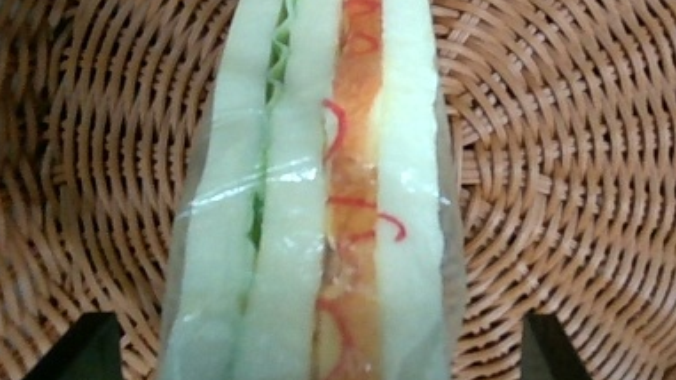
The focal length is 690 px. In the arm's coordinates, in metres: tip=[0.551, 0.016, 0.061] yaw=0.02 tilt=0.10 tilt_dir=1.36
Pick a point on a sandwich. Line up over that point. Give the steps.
Sandwich: pixel (311, 274)
Spot straight below the gripper: (326, 323)
Error right in the image ≈ -0.001 m
Error up in the image ≈ 0.024 m
Image right, in the arm's axes = (cos(yaw), sin(yaw)) = (cos(0.02), sin(0.02)) = (1.000, 0.020)
Image up, in the arm's axes = (-sin(yaw), cos(yaw)) = (-0.020, 1.000)
Move = error right × image right + error up × image up = -0.001 × (1.000, 0.020) + 0.024 × (-0.020, 1.000) = (-0.001, 0.024) m
Target = tip + move = (0.551, 0.016) + (-0.001, 0.024) = (0.550, 0.040) m
Distance to move = √((-0.001)² + 0.024²) = 0.024 m
Lined up to begin with (within 0.02 m)? 0.024 ≥ 0.02, so no
